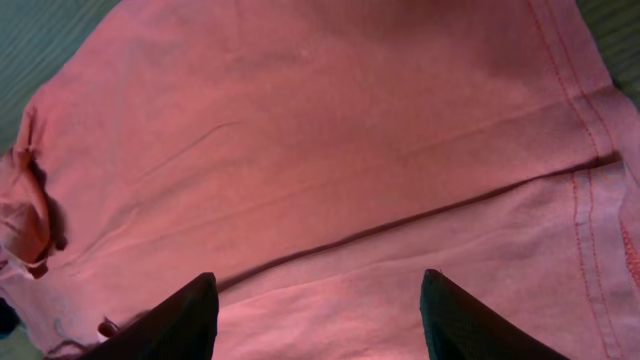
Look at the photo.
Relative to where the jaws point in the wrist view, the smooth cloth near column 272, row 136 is 0.4 cm up.
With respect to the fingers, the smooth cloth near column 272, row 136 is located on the left.
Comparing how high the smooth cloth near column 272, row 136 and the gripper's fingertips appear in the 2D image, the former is higher.
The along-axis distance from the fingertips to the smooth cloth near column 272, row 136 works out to 14.7 cm.
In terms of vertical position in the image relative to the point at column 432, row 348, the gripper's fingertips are further up.
